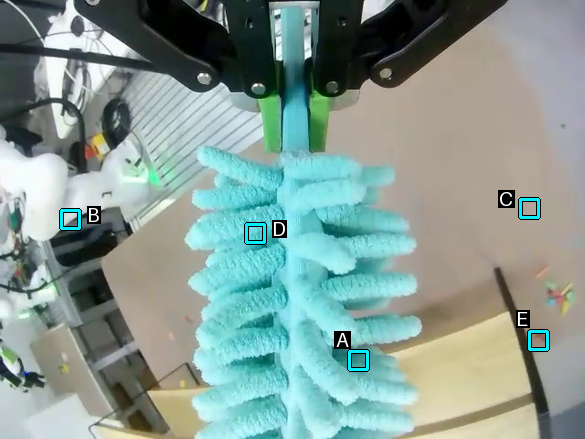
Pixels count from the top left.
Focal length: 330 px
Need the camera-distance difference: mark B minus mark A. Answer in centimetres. 69.9cm
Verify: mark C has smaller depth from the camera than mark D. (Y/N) N
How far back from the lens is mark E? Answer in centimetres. 50.2cm
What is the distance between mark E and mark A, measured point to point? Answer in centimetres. 63.7cm
